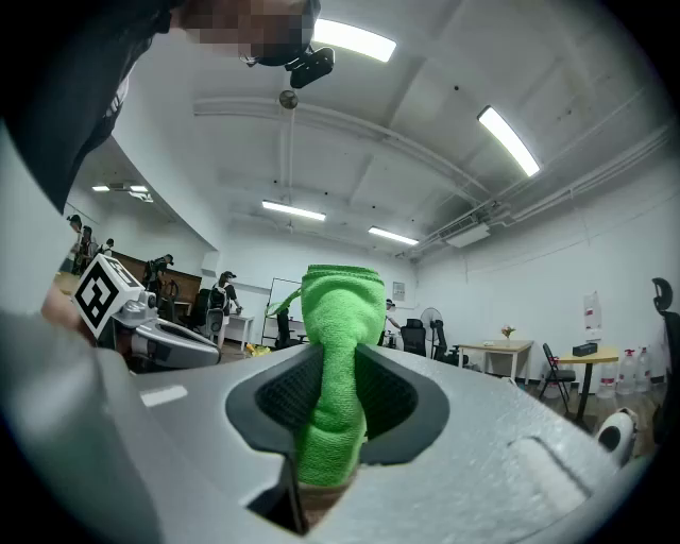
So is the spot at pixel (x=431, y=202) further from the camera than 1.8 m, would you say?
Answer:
Yes.
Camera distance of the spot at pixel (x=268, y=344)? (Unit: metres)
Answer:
3.31 m.
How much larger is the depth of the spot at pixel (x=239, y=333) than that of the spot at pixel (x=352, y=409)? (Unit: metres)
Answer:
3.16 m.
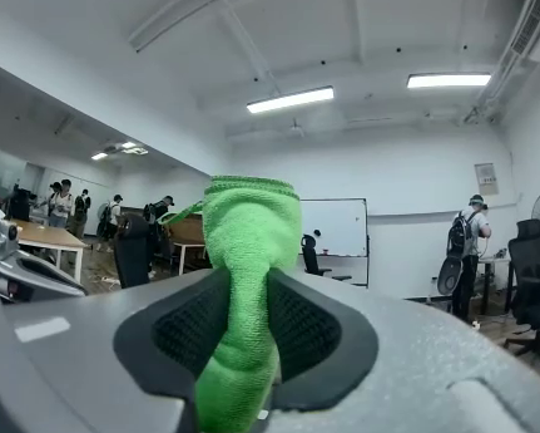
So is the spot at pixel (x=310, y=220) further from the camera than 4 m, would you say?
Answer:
No.
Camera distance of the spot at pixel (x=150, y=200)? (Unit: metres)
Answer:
4.96 m.
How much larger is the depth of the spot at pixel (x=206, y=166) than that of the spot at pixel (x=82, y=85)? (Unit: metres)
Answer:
2.15 m.
